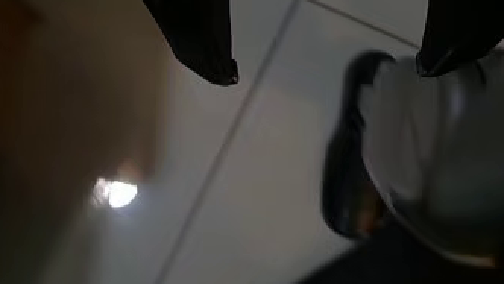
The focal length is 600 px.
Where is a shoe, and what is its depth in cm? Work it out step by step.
Position in the image: (352, 204)
Opposite edges: (351, 239), (362, 55)
Apparent span = √((362 - 351)² + (239 - 55)²) = 184 px
Real span ≈ 18.1 cm
Depth = focal length × real span / apparent span = 600 × 18.1 / 184 = 59.0 cm
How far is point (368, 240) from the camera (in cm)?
56.9
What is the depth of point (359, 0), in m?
0.609
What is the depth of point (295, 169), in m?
0.581
